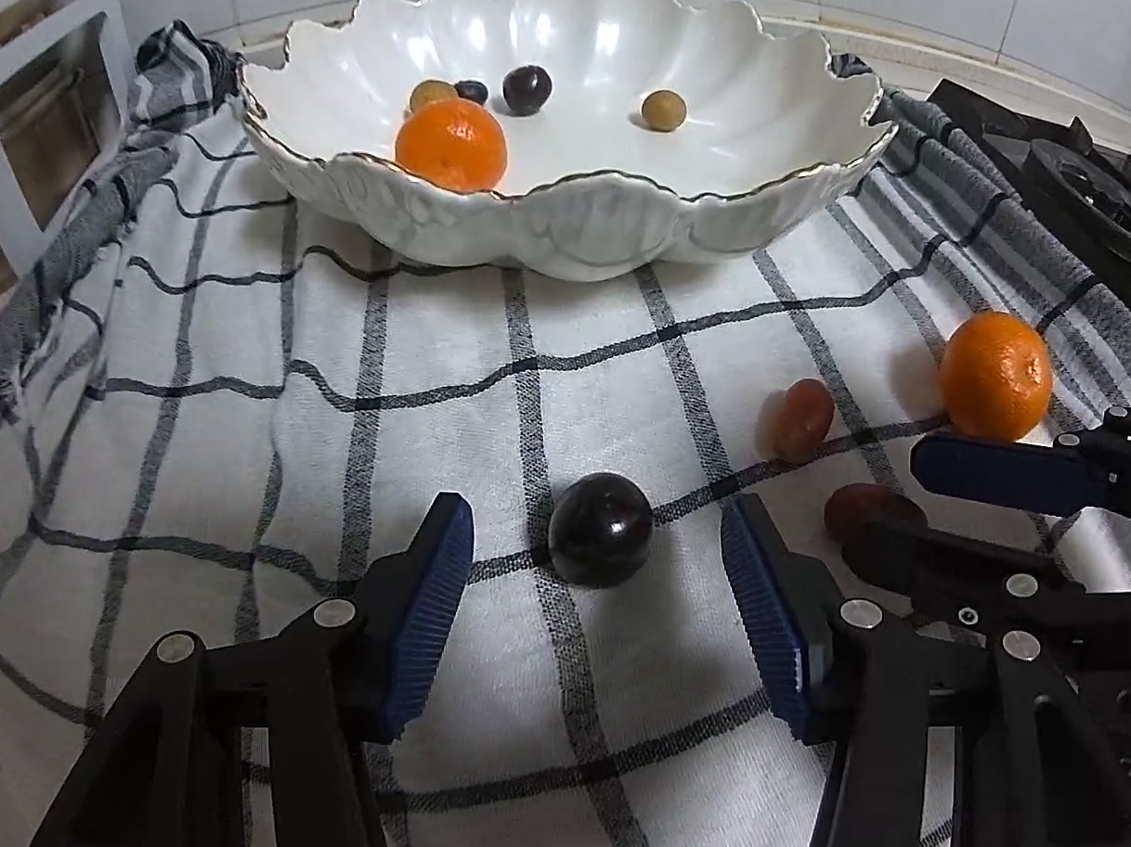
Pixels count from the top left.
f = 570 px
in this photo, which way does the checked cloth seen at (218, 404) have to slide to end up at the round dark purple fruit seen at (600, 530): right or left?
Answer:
Right.
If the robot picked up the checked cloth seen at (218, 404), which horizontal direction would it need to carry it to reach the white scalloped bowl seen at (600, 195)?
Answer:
Right.
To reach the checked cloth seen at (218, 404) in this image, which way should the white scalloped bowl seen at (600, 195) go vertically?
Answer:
Down.
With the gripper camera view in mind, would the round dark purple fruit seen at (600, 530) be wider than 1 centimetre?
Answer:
Yes.
